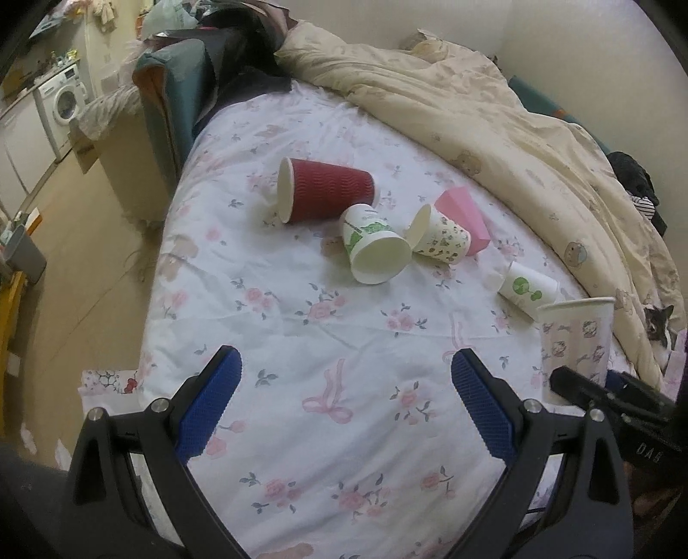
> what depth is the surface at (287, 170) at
approximately 29.9 cm
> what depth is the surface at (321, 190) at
approximately 30.6 cm
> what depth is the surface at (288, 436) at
approximately 20.1 cm
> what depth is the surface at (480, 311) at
approximately 32.3 cm
